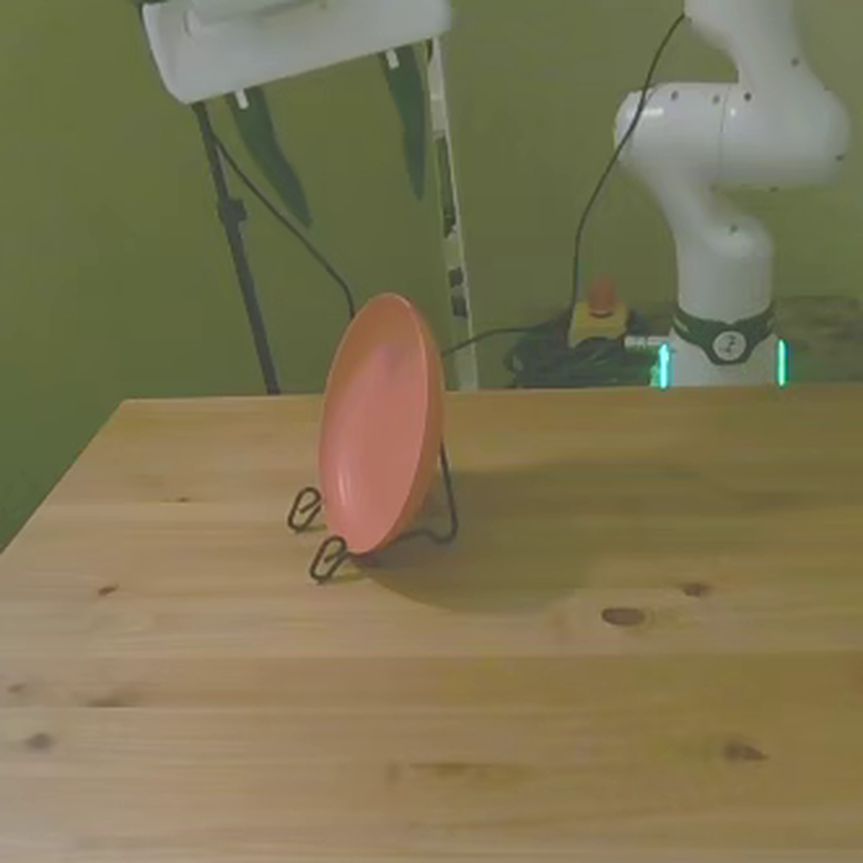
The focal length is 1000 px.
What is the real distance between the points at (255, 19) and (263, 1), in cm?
1.2
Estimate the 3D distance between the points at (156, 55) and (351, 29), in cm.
13.2
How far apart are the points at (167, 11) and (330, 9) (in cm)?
10.7
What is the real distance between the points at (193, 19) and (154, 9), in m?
0.02
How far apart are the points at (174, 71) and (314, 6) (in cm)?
10.7
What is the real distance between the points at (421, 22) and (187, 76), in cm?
16.4
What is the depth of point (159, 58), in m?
0.66
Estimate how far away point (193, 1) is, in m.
0.65
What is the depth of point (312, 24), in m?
0.65
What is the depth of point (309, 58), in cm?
66.3
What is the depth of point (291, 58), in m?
0.66
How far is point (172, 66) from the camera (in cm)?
66.8
